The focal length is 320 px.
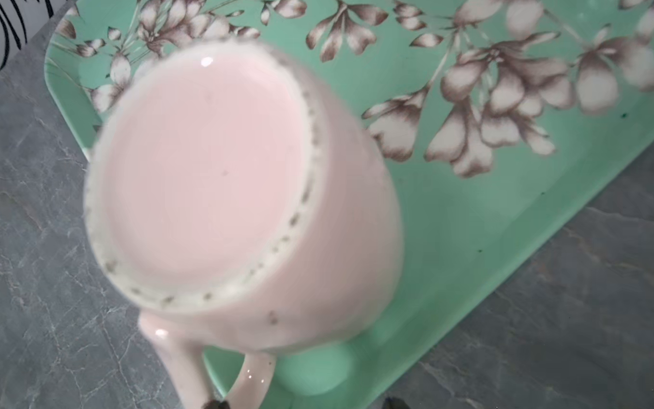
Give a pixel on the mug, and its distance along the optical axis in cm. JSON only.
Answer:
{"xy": [214, 180], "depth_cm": 6.2}

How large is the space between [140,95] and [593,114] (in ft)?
0.570

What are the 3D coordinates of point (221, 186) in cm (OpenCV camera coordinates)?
(-2.1, -0.3, 6.1)

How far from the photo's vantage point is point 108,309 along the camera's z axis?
0.578ft

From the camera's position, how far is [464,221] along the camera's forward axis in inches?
5.76

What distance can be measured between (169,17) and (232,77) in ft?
0.678

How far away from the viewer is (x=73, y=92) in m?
0.220

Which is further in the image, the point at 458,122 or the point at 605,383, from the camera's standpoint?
the point at 458,122

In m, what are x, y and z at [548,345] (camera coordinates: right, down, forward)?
(0.087, 0.053, 0.130)

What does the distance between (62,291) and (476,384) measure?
23.4 cm

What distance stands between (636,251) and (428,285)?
0.259ft

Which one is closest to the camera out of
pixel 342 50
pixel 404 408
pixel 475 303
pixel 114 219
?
pixel 114 219

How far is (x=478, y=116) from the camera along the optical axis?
0.158m

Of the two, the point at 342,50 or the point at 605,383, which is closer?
the point at 605,383

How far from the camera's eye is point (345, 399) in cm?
12.7

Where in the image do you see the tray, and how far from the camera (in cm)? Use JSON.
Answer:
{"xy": [503, 245], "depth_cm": 13.8}

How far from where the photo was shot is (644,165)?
0.468 ft

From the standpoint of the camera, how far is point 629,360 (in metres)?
0.124

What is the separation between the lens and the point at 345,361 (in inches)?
5.51
